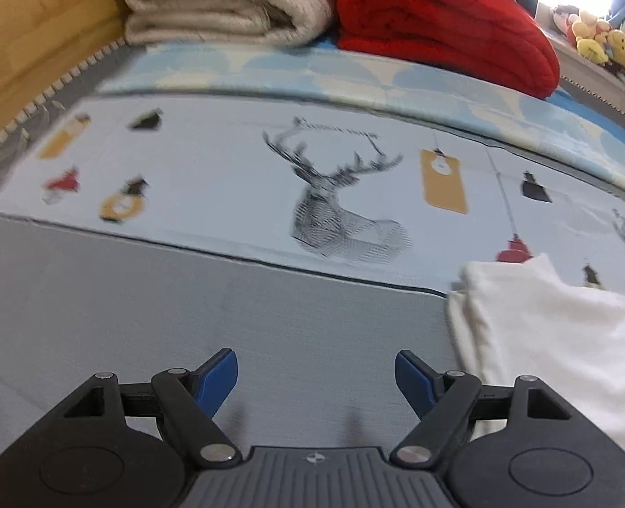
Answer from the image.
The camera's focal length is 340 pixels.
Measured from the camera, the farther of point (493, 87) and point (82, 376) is point (493, 87).
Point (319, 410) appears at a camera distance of 24.3 cm.
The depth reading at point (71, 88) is 55.1 cm.
